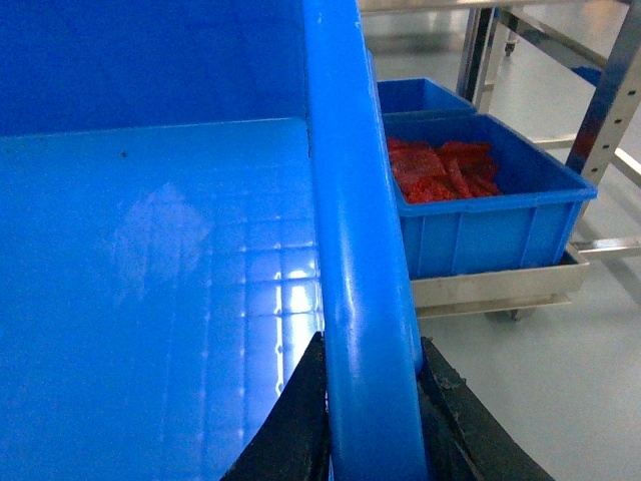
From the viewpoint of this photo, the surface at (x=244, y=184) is 27.3 centimeters away.
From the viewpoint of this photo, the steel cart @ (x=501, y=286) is 82.4 centimeters away.
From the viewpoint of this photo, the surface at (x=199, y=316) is 23.8 centimeters away.
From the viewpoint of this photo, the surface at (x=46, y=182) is 28.2 centimeters away.
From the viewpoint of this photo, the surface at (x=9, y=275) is 25.3 centimeters away.
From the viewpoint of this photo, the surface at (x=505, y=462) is 6.2 centimeters away.
